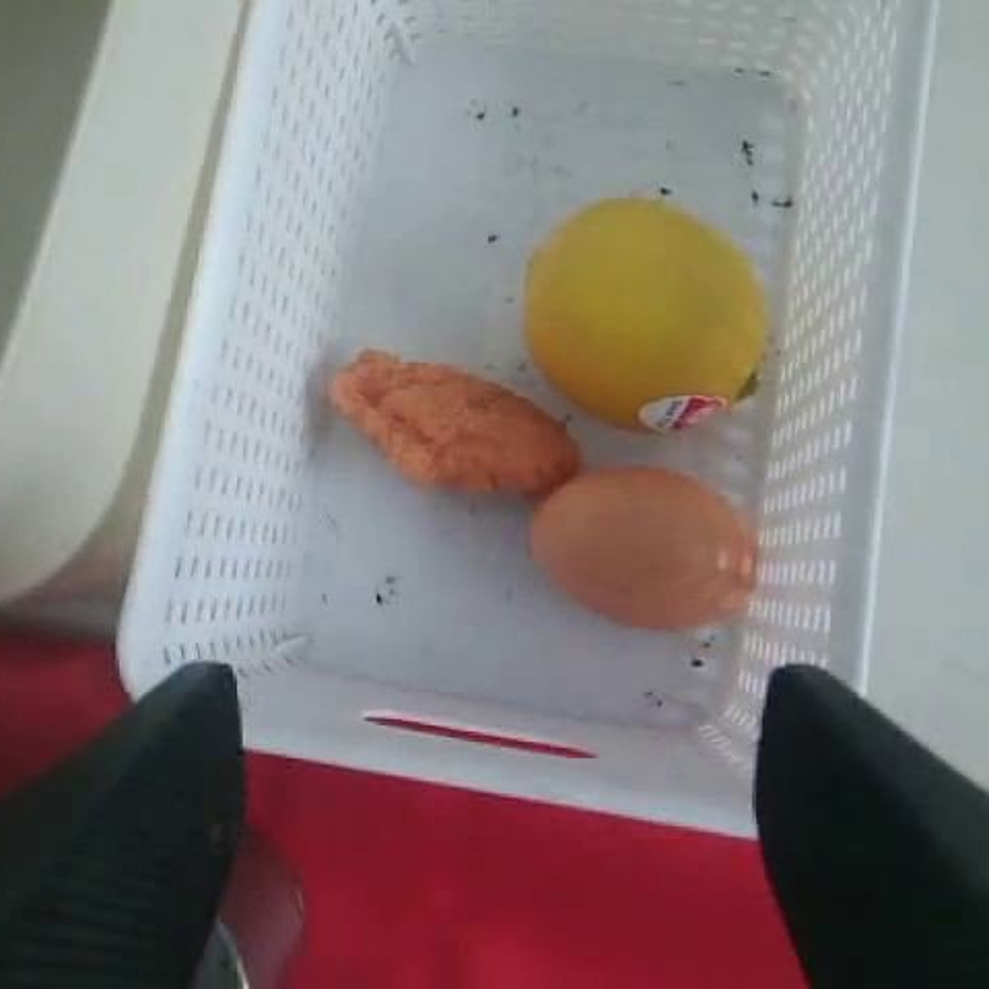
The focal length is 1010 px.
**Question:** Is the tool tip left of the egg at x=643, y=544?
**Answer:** yes

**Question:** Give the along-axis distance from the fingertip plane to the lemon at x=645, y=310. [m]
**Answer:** approx. 0.141m

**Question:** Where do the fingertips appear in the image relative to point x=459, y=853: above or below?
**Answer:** above

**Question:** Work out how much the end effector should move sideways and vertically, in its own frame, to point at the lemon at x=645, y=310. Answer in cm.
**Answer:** right by 3.7cm, up by 2.1cm

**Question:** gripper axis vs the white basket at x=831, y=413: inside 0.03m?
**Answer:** no

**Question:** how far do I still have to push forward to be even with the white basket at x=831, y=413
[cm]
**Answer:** approx. 11.5cm

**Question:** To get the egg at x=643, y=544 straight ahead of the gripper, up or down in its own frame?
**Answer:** down

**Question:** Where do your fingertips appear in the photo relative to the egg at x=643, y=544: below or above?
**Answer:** below

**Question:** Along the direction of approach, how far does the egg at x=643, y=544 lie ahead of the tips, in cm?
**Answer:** approx. 12.8cm

